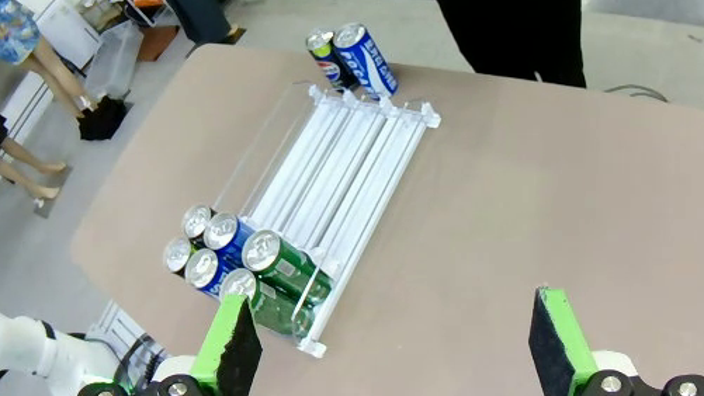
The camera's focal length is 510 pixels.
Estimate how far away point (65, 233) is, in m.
2.494
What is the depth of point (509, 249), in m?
0.602
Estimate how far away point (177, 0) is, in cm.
250.5
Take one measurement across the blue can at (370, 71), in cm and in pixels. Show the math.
Actual size ≈ 12.8 cm
Opposite edges: (344, 27), (385, 96)
Apparent size = √((385 − 344)² + (96 − 27)²) = 80 px
